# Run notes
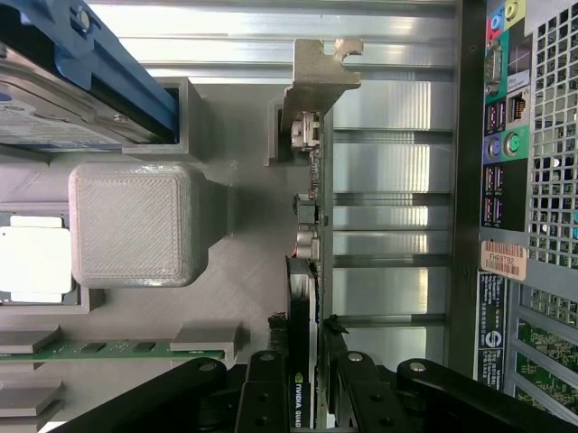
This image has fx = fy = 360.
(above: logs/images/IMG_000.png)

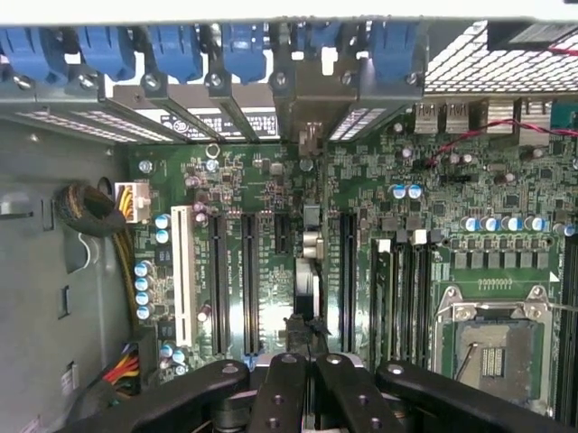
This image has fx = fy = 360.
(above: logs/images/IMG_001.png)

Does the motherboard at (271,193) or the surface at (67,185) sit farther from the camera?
the motherboard at (271,193)
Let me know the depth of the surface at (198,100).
127 millimetres
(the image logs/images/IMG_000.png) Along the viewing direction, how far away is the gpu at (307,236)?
153 millimetres
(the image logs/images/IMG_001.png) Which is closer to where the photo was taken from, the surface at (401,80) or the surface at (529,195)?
the surface at (401,80)
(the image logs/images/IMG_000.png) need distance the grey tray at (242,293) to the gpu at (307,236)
87 millimetres
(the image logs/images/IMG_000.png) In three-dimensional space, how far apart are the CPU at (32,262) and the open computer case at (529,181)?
268 millimetres
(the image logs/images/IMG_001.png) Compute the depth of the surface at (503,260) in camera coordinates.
222 millimetres
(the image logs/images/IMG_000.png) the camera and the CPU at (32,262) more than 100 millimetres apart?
yes
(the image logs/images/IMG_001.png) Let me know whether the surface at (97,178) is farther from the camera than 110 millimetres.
yes
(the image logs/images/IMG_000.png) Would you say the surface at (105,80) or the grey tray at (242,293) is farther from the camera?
the grey tray at (242,293)
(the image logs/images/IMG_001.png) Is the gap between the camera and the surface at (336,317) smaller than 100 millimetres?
no
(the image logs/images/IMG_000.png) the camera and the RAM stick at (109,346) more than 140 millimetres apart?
yes
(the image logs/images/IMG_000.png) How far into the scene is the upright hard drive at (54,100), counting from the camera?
106 millimetres
